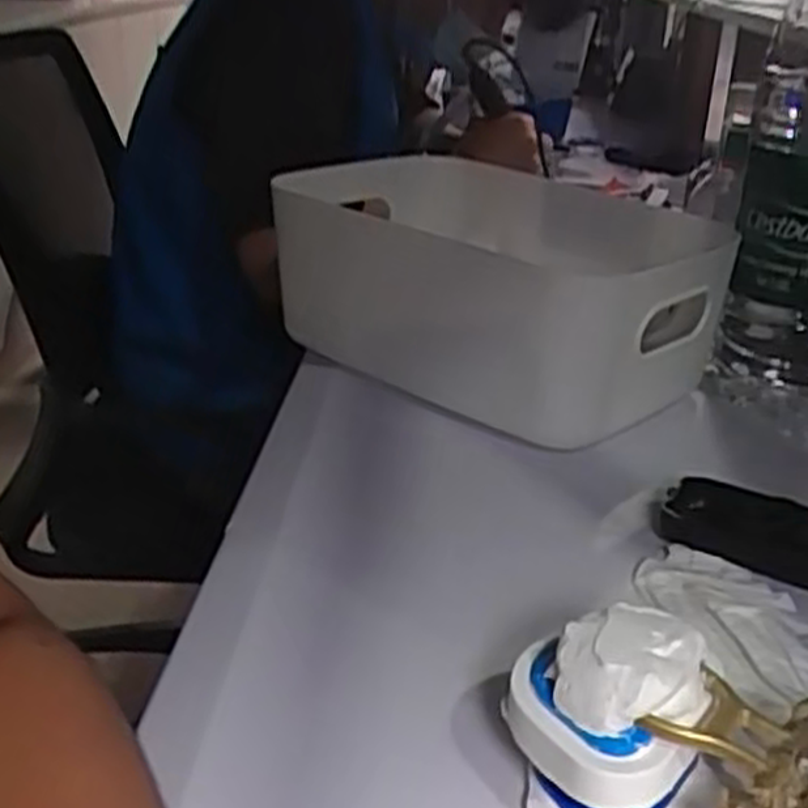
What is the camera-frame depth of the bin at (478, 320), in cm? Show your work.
Edges: (277, 246), (712, 348)
Physical span parallel to the image plane: about 32.6 cm
Span in pixels = sqrt((712 - 277)^2 + (348 - 246)^2) = 447 px
Focal length: about 1010 px
Depth = focal length * physical span / span in pixels = 1010 * 32.6 / 447 = 73.7 cm
